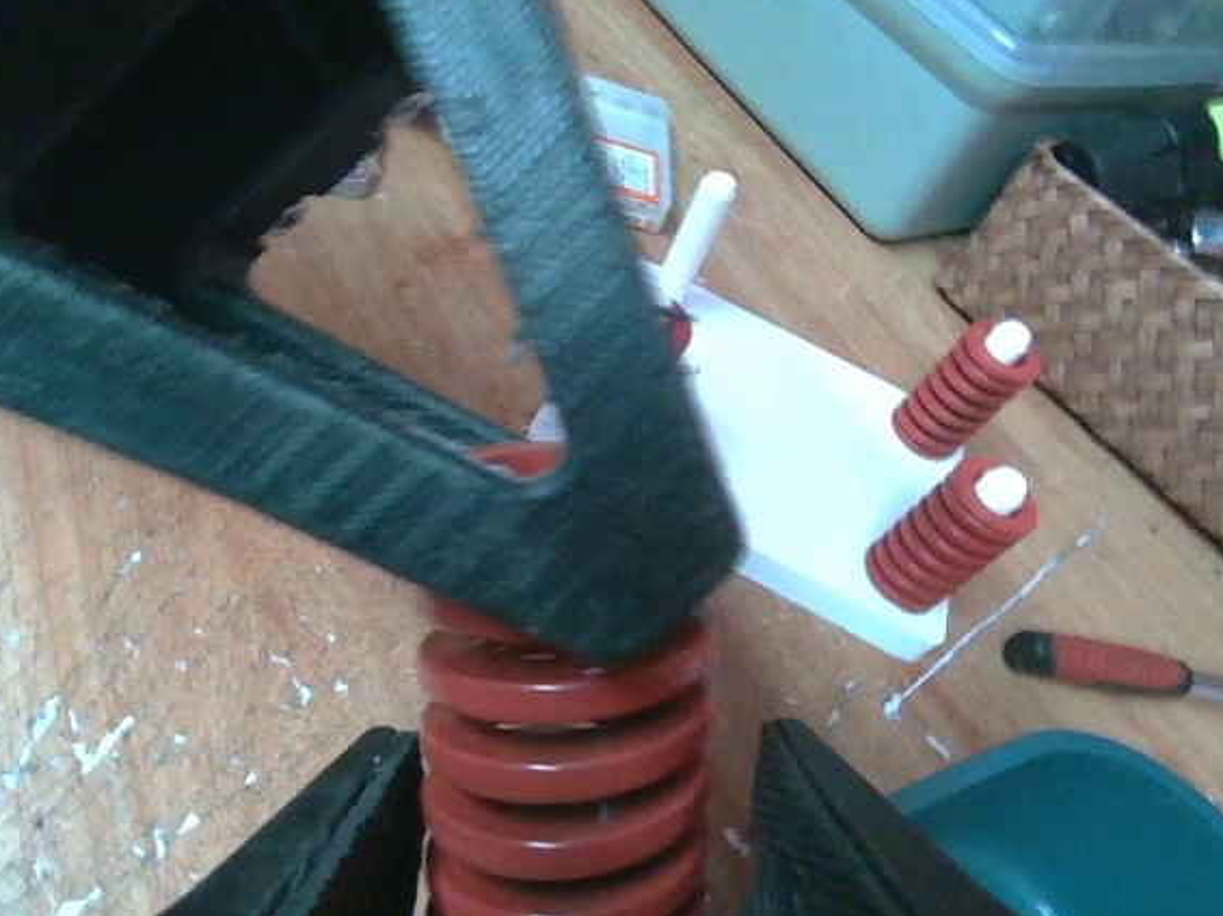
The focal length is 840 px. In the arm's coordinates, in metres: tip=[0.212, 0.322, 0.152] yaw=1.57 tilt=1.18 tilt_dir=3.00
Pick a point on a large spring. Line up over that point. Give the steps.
Large spring: pixel (562, 791)
Going straight down, the gripper lands at: (590, 762)
Error right in the picture ≈ -0.009 m
Error up in the picture ≈ -0.011 m
Picture right, in the arm's axes = (cos(yaw), sin(yaw)) = (cos(1.57), sin(1.57)) = (0.001, 1.000)
Picture up, in the arm's axes = (-sin(yaw), cos(yaw)) = (-1.000, 0.001)
Move = error right × picture right + error up × picture up = -0.009 × (0.001, 1.000) + (-0.011) × (-1.000, 0.001) = (0.011, -0.009) m
Goal = tip + move = (0.212, 0.322) + (0.011, -0.009) = (0.223, 0.313) m
Length of the move = √(0.011² + (-0.009)²) = 0.014 m
Lined up before the move (within 0.02 m)? 0.014 < 0.02, so yes
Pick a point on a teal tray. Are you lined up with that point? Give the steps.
Teal tray: pixel (1081, 832)
Going straight down, the gripper lands at: (590, 762)
Error right in the picture ≈ 0.170 m
Error up in the picture ≈ 0.034 m, ignoring height (the point only appears below the landing spot because of the viewpoint)
Picture right, in the arm's axes = (cos(yaw), sin(yaw)) = (cos(1.57), sin(1.57)) = (0.001, 1.000)
Picture up, in the arm's axes = (-sin(yaw), cos(yaw)) = (-1.000, 0.001)
Move = error right × picture right + error up × picture up = 0.170 × (0.001, 1.000) + 0.034 × (-1.000, 0.001) = (-0.034, 0.170) m
Goal = tip + move = (0.212, 0.322) + (-0.034, 0.170) = (0.178, 0.492) m
Length of the move = √((-0.034)² + 0.170²) = 0.173 m
Lined up (within 0.02 m)? 0.173 ≥ 0.02, so no
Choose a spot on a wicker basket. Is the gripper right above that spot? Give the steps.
Wicker basket: pixel (1154, 348)
Going straight down, the gripper lands at: (590, 762)
Error right in the picture ≈ 0.282 m
Error up in the picture ≈ 0.241 m
Picture right, in the arm's axes = (cos(yaw), sin(yaw)) = (cos(1.57), sin(1.57)) = (0.001, 1.000)
Picture up, in the arm's axes = (-sin(yaw), cos(yaw)) = (-1.000, 0.001)
Move = error right × picture right + error up × picture up = 0.282 × (0.001, 1.000) + 0.241 × (-1.000, 0.001) = (-0.241, 0.282) m
Goal = tip + move = (0.212, 0.322) + (-0.241, 0.282) = (-0.029, 0.604) m
Length of the move = √((-0.241)² + 0.282²) = 0.371 m
Lined up (within 0.02 m)? 0.371 ≥ 0.02, so no
